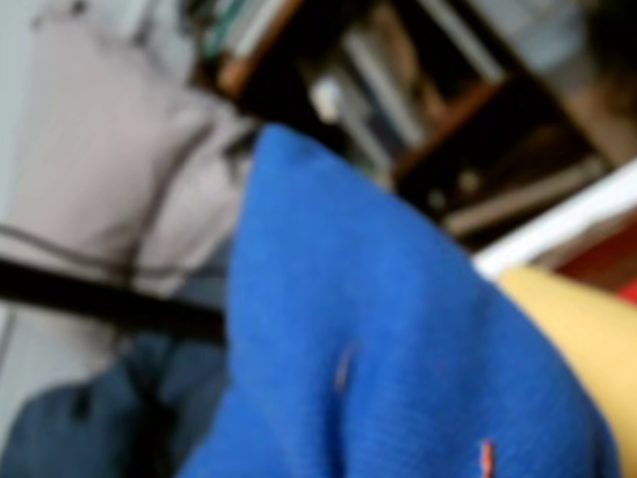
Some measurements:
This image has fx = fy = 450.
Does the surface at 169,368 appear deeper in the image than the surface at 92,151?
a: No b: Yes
a: No
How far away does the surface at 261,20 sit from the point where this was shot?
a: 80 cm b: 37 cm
a: 80 cm
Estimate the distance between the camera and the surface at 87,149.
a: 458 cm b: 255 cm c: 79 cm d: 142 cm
c: 79 cm
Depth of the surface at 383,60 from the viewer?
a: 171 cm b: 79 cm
b: 79 cm
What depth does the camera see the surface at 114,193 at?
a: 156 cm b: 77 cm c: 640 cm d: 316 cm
b: 77 cm
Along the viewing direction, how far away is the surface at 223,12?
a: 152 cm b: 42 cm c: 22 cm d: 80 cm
d: 80 cm
